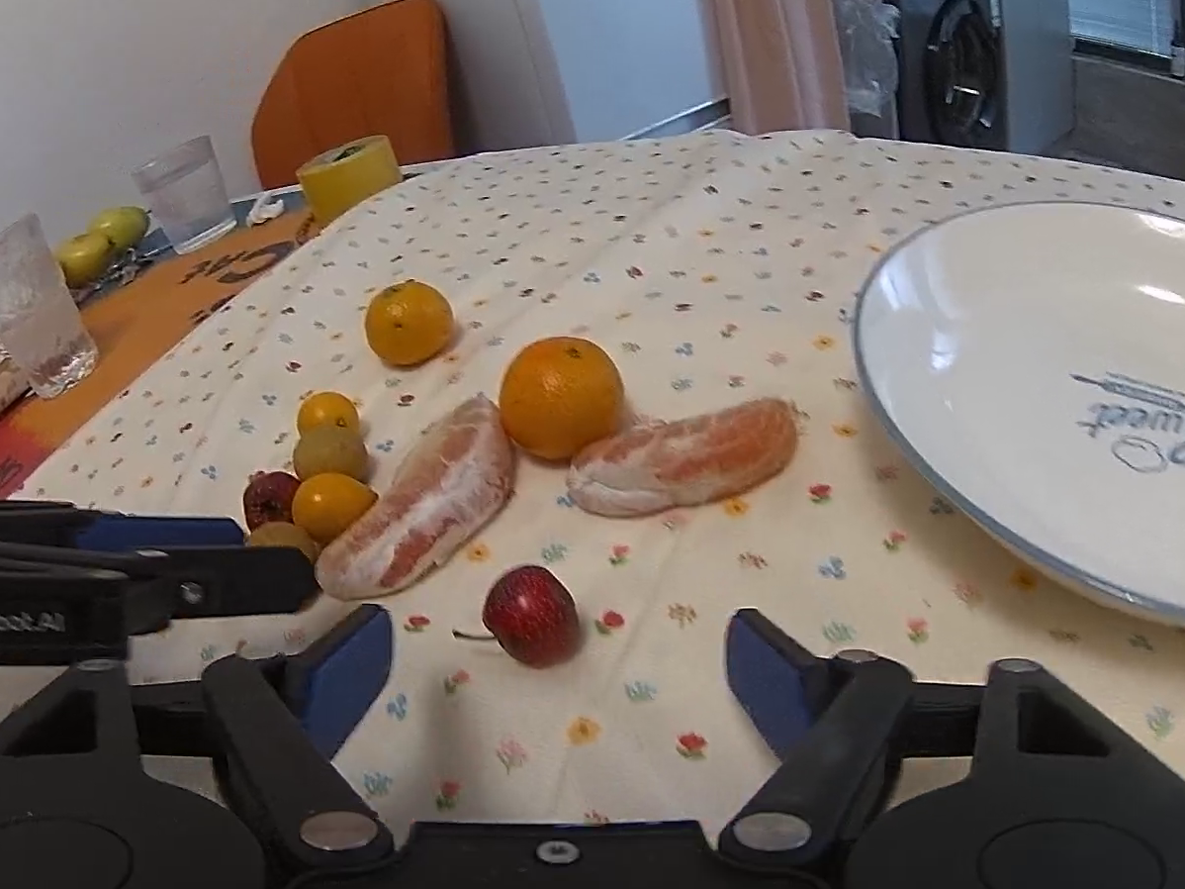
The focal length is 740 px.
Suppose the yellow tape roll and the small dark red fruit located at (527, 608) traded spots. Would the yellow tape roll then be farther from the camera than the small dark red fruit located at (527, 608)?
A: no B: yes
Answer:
A: no
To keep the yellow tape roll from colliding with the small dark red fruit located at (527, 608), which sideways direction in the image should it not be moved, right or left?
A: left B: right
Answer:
B: right
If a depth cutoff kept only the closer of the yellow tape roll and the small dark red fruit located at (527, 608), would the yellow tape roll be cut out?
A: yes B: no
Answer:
A: yes
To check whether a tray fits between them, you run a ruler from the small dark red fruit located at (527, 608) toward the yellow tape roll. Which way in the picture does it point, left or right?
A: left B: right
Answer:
A: left
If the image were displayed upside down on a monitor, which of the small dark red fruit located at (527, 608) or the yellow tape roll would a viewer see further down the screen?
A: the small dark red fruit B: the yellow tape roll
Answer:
B: the yellow tape roll
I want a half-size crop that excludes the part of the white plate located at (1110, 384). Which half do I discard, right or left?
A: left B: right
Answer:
B: right
